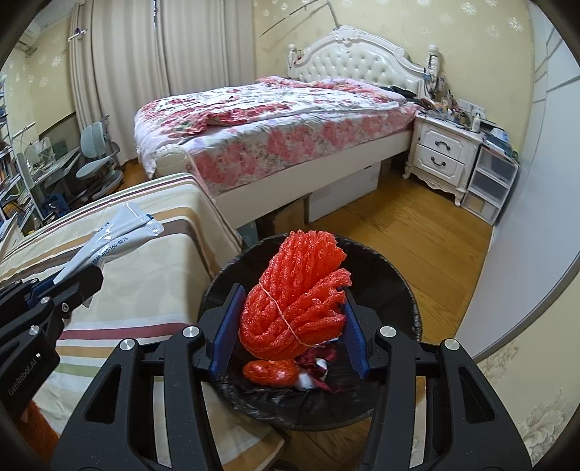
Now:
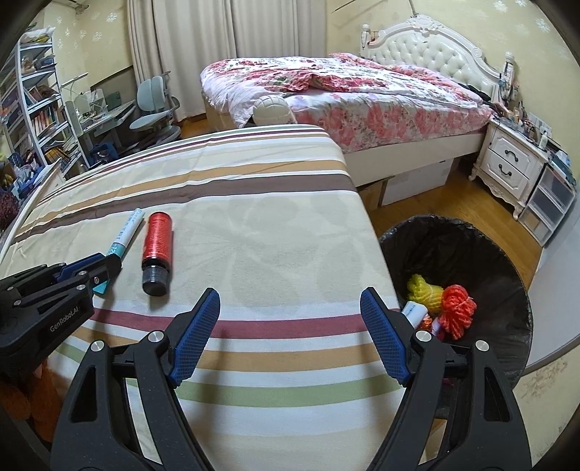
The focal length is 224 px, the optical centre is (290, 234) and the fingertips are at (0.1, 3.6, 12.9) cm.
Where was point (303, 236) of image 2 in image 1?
[136, 273]
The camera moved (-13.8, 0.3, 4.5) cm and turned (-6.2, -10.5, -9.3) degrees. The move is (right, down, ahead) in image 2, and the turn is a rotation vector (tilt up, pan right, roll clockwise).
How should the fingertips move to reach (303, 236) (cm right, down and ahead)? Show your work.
In image 1: (136, 273)
Lens distortion: too large to triangulate
Depth by eye ≈ 17.0 cm
Right of the camera = (x - centre x) · depth / focal length = (303 - 290) · 17.0 / 224 = 1.0 cm
Down from the camera = (y - centre y) · depth / focal length = (236 - 234) · 17.0 / 224 = 0.2 cm
From the fingertips = (right, down, depth) - fingertips = (1.0, 0.2, 17.0) - (0.1, 3.6, 12.9) = (0.9, -3.4, 4.1) cm
Between the fingers? no
